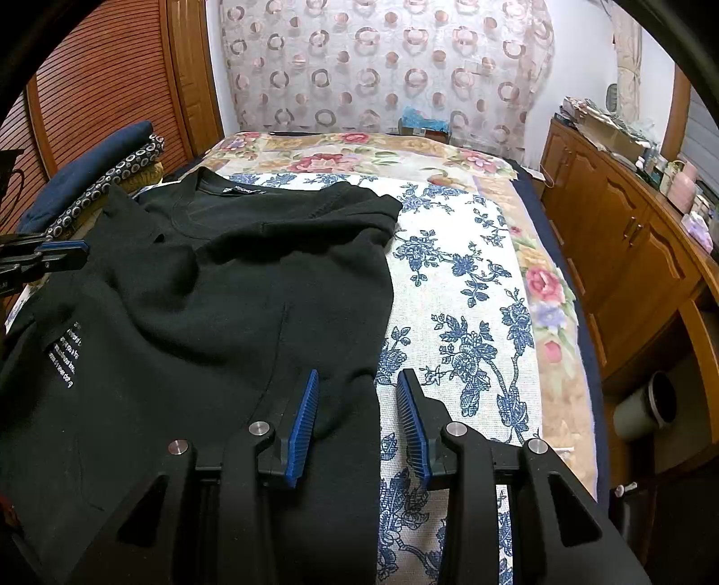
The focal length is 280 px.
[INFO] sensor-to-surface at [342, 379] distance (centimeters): 12.2
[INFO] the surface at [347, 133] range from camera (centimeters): 112.0
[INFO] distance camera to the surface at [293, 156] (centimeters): 100.5
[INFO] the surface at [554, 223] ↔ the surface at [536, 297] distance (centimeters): 125.5
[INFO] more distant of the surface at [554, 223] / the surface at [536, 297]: surface at [554, 223]
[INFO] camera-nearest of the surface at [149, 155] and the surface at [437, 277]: surface at [437, 277]
